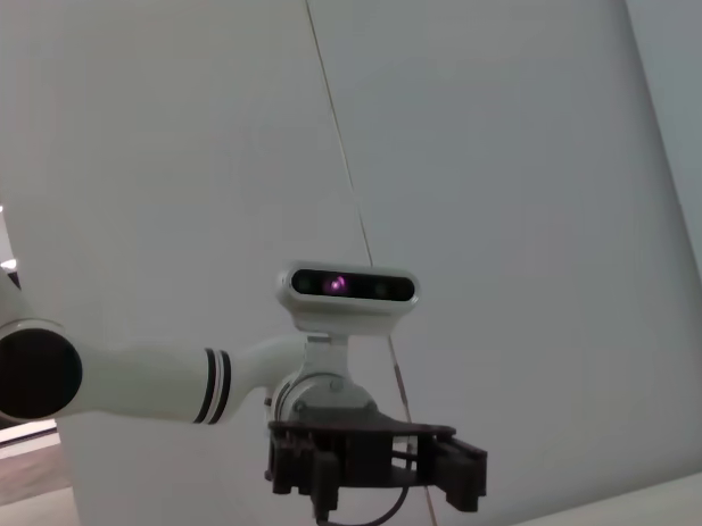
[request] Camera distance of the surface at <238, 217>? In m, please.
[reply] ~0.849 m.
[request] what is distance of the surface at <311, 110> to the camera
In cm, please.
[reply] ~84.7 cm.
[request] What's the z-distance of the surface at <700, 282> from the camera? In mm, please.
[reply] ~882 mm.
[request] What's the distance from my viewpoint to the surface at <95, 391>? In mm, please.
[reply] ~500 mm.
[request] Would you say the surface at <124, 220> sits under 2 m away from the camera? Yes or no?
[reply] Yes.
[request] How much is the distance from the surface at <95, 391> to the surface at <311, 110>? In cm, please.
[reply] ~46.6 cm.
